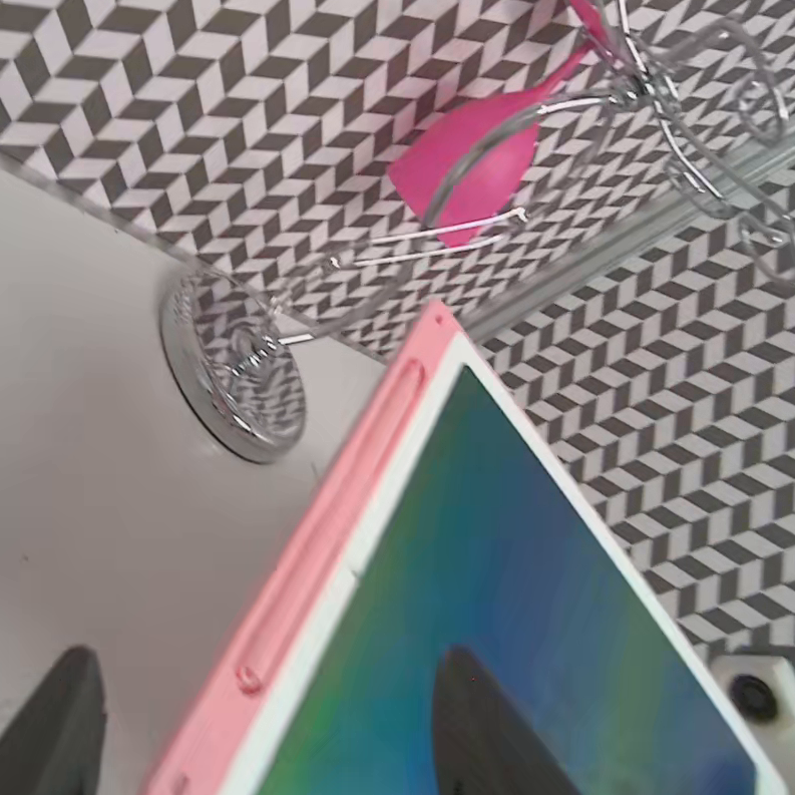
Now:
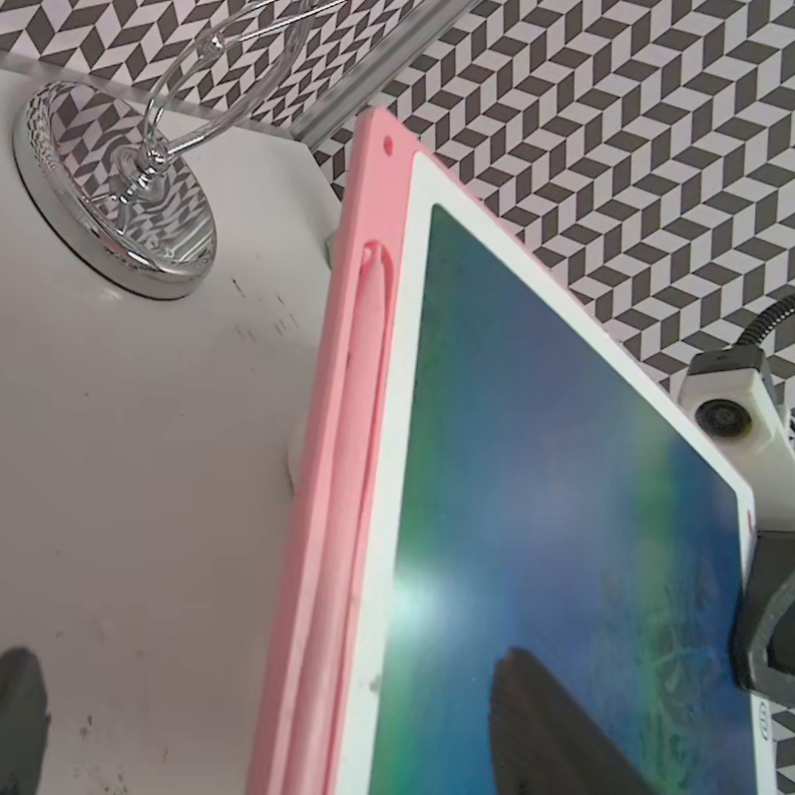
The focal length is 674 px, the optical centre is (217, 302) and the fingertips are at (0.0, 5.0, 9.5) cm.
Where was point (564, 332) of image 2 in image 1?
[578, 526]
